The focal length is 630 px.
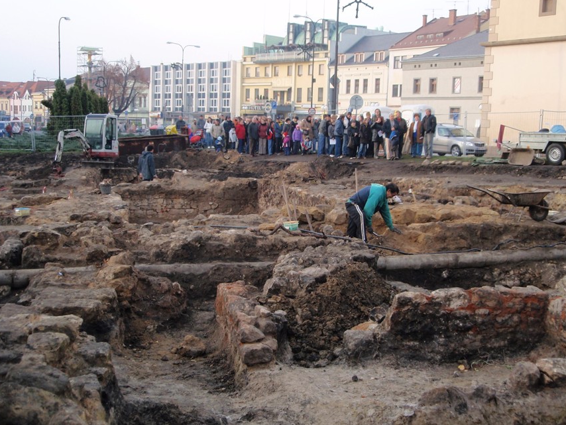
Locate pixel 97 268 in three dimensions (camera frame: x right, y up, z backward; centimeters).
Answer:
(-253, -76, -854)

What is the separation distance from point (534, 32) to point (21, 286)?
2200cm

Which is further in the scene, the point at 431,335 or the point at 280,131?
the point at 280,131

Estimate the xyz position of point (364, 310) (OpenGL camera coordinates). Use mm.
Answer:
(955, -1154, -7336)

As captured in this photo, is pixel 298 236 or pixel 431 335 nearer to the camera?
pixel 431 335

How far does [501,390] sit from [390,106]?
5772 cm

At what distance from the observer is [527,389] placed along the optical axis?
4.95m

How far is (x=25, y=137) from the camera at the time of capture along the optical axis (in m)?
30.1

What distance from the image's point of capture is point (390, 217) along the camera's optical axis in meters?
11.1

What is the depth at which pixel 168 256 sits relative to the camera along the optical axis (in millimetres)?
9810

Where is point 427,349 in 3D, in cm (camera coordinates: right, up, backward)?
(146, -139, -632)

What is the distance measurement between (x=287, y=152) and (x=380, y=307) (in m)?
19.1

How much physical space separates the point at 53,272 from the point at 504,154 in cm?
1537

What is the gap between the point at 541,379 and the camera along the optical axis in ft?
16.3

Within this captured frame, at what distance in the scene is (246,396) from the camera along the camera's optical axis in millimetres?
5321

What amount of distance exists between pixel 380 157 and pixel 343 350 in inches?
661

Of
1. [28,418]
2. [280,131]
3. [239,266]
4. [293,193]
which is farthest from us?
[280,131]

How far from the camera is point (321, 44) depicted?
69020 mm

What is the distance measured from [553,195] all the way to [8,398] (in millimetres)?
13275

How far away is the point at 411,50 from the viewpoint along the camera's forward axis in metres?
59.6

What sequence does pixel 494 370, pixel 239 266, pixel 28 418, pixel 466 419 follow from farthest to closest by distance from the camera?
pixel 239 266
pixel 494 370
pixel 466 419
pixel 28 418

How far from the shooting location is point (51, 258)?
9412mm

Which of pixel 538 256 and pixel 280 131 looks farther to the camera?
pixel 280 131
